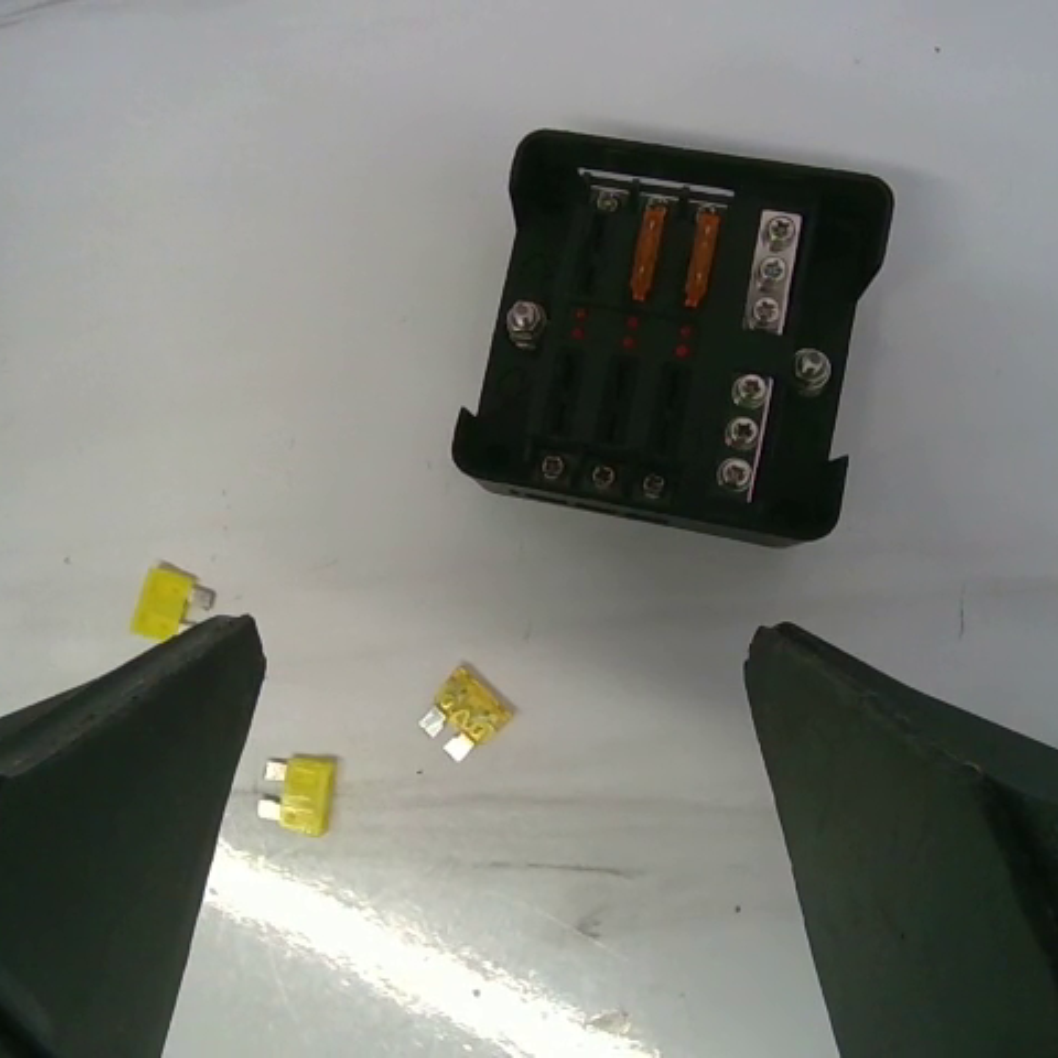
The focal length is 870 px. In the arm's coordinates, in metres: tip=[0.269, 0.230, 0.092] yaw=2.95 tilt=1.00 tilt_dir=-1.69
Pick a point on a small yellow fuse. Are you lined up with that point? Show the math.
Small yellow fuse: at (173, 600)
Spot straight below the gripper: (536, 639)
Gap right in the picture ≈ -0.101 m
Gap up in the picture ≈ 0.011 m
Picture right, in the arm's axes = (cos(yaw), sin(yaw)) = (cos(2.95), sin(2.95)) = (-0.982, 0.190)
Picture up, in the arm's axes = (-sin(yaw), cos(yaw)) = (-0.190, -0.982)
Move = gap right × picture right + gap up × picture up = -0.101 × (-0.982, 0.190) + 0.011 × (-0.190, -0.982) = (0.097, -0.030) m
New position = tip + move = (0.269, 0.230) + (0.097, -0.030) = (0.366, 0.200) m
Distance to move = √(0.097² + (-0.030)²) = 0.102 m
Lined up (within 0.02 m)? 0.102 ≥ 0.02, so no
